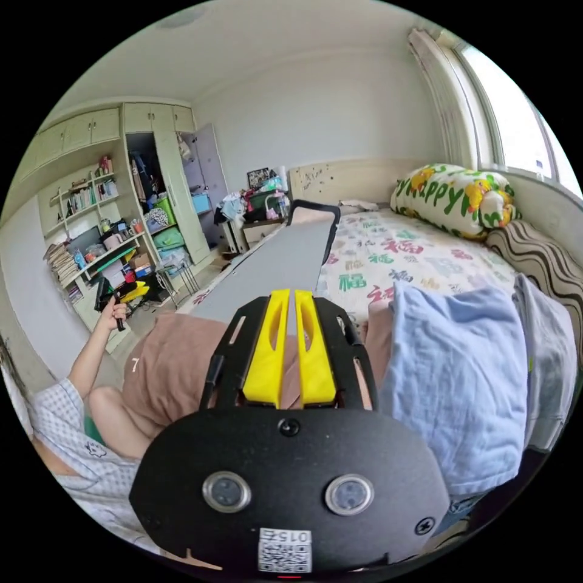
depth check: point (248, 291) vs point (297, 248), which is farther
Return JSON.
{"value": "point (297, 248)"}
Distance of point (220, 170) relative to point (337, 288)? [inches] Return JSON.
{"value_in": 117}
Estimate the distance from the camera to point (337, 288). [inches] Return JSON.
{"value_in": 24}
Which is nearer to the camera, would you say: point (390, 232) or point (443, 320)? Return JSON.
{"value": "point (443, 320)"}
Find the distance between point (220, 170) and the camera. [inches] Return JSON.
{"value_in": 89}
dist point (248, 291) to point (390, 232)? [inches] Return JSON.
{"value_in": 38}
Using depth, how far is point (443, 320) from point (297, 248)? [inches] Return JSON.
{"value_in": 35}
Please tell me the depth of point (396, 243) as seen from the camera. [inches] Return JSON.
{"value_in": 32}
